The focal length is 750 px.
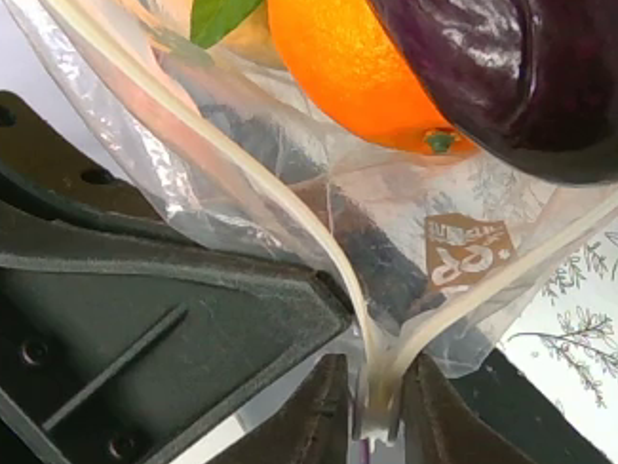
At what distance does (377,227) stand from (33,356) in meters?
0.084

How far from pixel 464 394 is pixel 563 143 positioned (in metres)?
0.259

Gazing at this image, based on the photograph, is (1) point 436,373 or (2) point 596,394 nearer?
(1) point 436,373

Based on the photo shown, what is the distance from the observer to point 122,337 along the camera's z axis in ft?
0.539

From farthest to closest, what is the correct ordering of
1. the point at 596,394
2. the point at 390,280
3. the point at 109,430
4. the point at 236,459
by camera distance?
the point at 596,394 → the point at 109,430 → the point at 390,280 → the point at 236,459

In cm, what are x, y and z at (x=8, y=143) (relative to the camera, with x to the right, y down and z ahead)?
(-7.3, -2.1, 19.0)

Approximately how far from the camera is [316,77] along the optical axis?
0.145 m

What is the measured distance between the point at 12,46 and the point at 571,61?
0.585 metres

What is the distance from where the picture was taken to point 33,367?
17.2 cm

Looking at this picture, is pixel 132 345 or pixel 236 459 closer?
pixel 236 459

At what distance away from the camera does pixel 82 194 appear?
17.9 centimetres

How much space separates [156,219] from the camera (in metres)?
0.167

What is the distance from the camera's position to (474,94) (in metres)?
0.106

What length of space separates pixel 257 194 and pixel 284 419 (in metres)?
0.052

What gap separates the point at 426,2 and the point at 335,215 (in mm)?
53

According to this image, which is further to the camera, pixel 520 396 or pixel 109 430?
pixel 520 396

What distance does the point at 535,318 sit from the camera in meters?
0.265

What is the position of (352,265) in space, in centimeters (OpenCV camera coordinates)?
(0.9, 0.6, 14.3)

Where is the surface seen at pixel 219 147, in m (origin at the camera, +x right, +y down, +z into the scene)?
(-0.016, -0.015, 0.141)

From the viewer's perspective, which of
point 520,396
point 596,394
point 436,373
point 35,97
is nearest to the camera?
point 436,373

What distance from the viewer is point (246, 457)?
0.091m

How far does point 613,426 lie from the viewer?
243mm

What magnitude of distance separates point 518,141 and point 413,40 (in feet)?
0.070
